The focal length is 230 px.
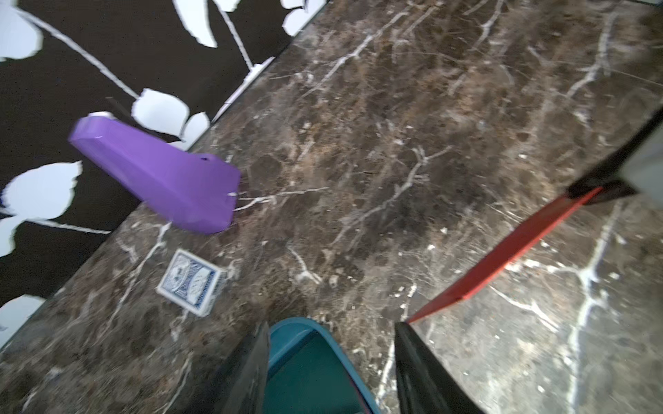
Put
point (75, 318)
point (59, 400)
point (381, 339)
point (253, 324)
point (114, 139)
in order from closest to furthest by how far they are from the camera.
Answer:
point (114, 139)
point (381, 339)
point (253, 324)
point (59, 400)
point (75, 318)

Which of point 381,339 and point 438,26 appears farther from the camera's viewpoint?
point 438,26

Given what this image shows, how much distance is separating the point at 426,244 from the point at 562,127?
0.816ft

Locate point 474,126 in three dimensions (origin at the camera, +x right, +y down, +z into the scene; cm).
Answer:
(22.8, -10.7, 35.4)

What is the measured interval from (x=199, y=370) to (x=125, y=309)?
170mm

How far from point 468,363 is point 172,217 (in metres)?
0.42

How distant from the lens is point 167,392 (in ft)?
1.05

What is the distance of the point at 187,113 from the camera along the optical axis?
0.47m

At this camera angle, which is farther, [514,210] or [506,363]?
[514,210]

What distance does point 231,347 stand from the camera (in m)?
0.32

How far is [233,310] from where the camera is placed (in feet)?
1.12

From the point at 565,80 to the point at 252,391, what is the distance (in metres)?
0.52

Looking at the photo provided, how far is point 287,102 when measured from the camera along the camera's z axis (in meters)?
0.45

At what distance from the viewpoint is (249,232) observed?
377 millimetres

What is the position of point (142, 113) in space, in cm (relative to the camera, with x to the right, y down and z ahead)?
(-32.1, -14.3, 40.8)

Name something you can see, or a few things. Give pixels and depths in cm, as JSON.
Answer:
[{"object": "small blue-and-white card pack", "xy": [192, 281], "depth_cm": 34.9}]

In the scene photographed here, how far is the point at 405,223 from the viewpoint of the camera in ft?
1.08

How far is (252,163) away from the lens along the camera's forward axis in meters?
0.42
